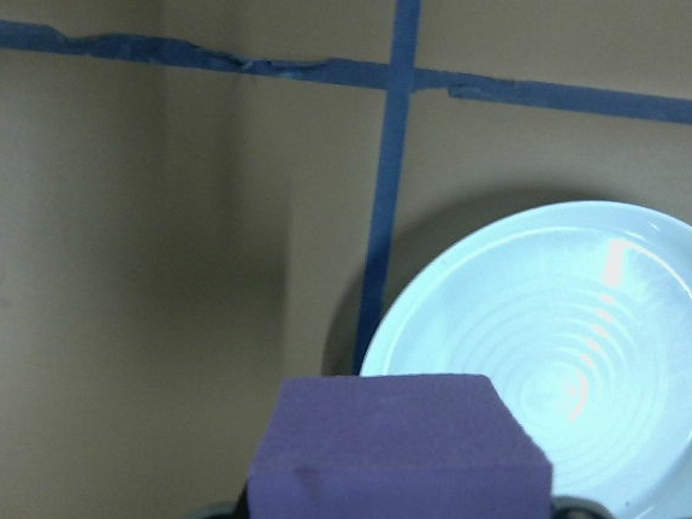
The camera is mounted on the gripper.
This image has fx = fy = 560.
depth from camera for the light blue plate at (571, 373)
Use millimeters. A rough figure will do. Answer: 258
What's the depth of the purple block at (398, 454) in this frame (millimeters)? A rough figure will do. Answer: 113
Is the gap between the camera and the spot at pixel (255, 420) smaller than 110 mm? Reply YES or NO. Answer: NO.
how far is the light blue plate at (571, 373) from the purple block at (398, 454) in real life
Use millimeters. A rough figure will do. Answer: 173
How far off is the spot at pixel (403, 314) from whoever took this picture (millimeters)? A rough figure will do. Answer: 242
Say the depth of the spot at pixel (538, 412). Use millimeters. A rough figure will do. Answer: 262
